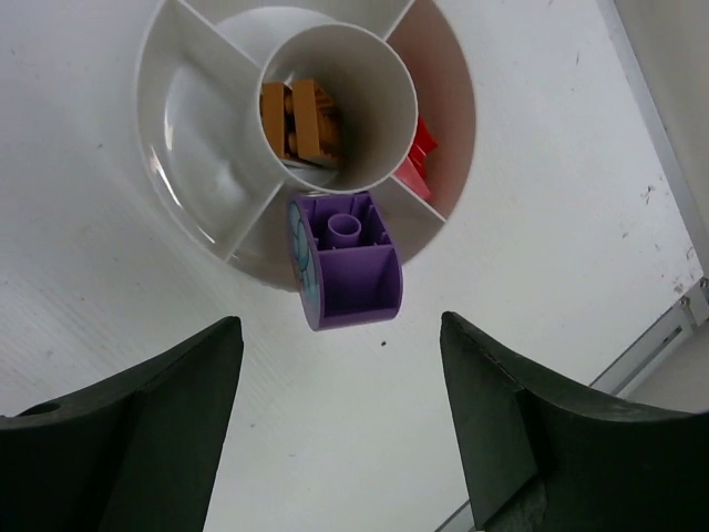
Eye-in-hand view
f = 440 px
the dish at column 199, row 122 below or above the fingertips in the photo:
above
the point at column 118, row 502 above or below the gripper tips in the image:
below
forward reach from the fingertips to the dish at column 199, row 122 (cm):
14
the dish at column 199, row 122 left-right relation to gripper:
left
